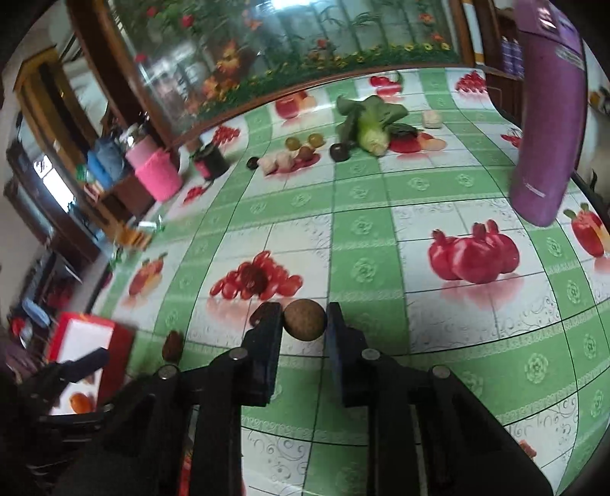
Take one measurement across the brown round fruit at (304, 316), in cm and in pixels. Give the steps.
Actual size ≈ 2.2 cm
Opposite edges: (304, 299), (304, 341)
Size in pixels = 341 - 299 = 42 px
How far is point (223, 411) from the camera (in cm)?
4.9
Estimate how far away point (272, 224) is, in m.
0.26
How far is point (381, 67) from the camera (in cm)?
82.9
